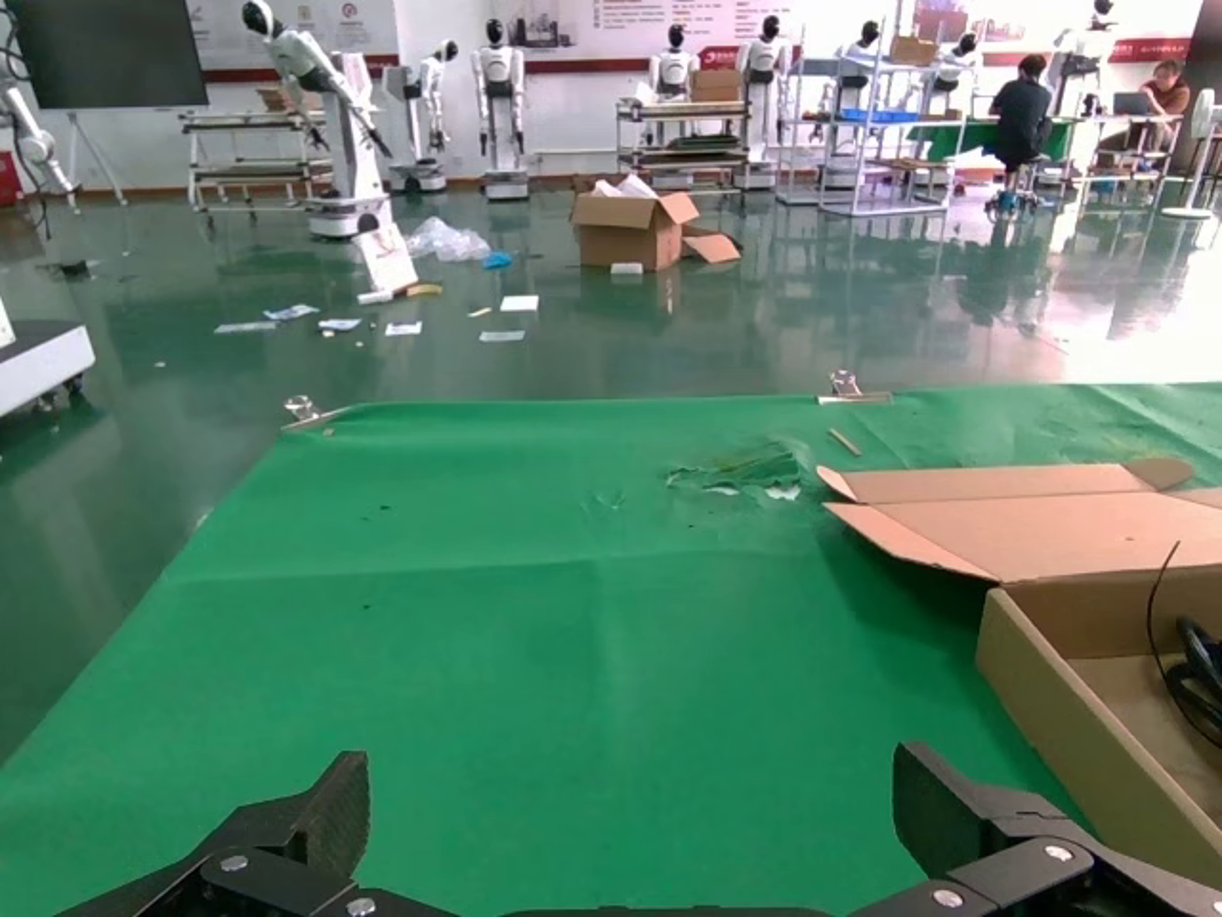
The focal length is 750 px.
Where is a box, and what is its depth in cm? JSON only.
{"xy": [711, 85], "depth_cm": 492.2}
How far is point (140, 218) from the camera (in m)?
5.16
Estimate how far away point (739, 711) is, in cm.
40.3
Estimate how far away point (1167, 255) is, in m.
4.15
